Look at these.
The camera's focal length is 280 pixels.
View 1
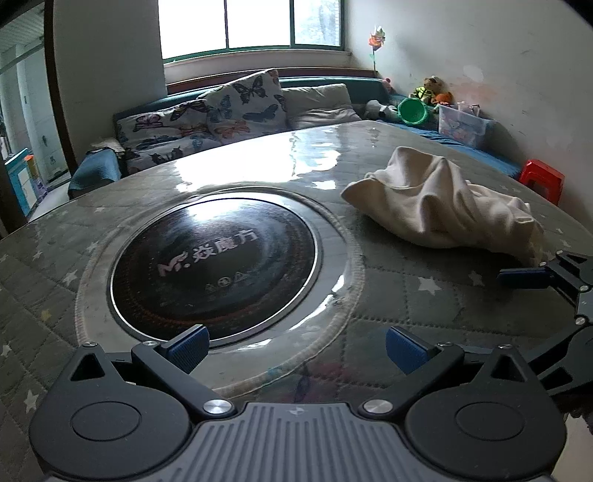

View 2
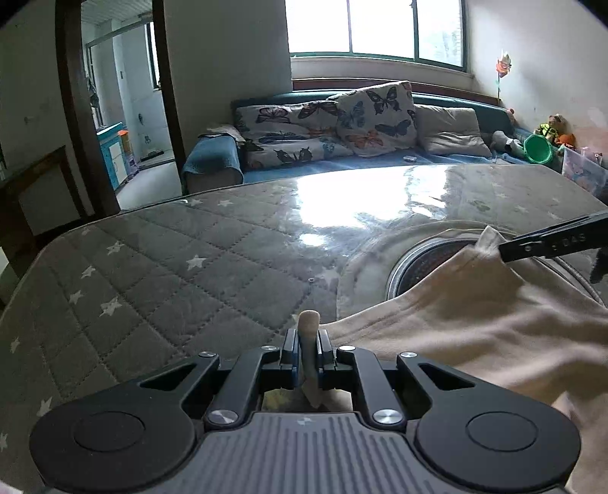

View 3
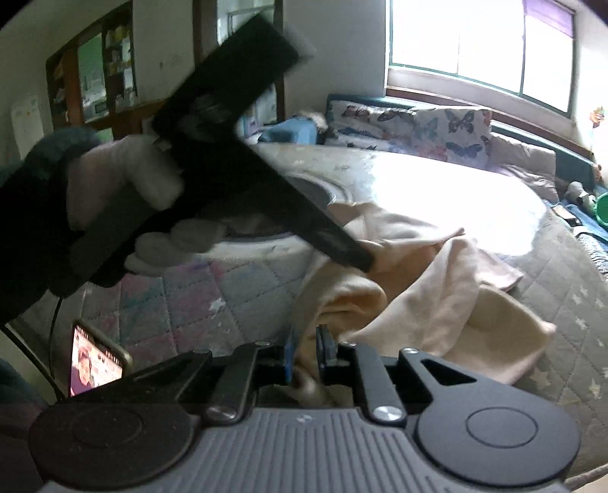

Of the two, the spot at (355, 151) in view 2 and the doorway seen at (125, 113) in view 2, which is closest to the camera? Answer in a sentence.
That would be the spot at (355, 151) in view 2.
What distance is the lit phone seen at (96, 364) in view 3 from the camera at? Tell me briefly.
16.5 cm from the camera.
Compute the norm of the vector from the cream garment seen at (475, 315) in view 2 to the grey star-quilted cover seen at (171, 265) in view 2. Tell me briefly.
Just about 29.1 cm.
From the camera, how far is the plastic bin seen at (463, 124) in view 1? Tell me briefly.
157.5 cm.
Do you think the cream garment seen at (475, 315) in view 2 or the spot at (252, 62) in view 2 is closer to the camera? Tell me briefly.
Closer: the cream garment seen at (475, 315) in view 2
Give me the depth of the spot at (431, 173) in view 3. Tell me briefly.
54.9 cm or so.
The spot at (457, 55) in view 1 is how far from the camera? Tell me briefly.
About 149.0 cm.
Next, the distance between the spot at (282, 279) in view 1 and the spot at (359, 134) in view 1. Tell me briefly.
approx 51.4 cm
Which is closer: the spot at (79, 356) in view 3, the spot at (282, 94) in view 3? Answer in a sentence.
Pretty sure it's the spot at (79, 356) in view 3.
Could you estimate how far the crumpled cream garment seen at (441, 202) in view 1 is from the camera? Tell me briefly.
About 25.6 cm from the camera.
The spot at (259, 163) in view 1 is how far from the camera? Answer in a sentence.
The spot at (259, 163) in view 1 sits about 46.2 cm away.
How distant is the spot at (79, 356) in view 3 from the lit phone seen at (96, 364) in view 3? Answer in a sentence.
I'd say 2.7 cm.
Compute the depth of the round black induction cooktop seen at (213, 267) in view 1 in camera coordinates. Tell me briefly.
About 26.5 cm from the camera.
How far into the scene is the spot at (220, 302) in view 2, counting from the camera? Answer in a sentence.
I'd say 22.9 cm.
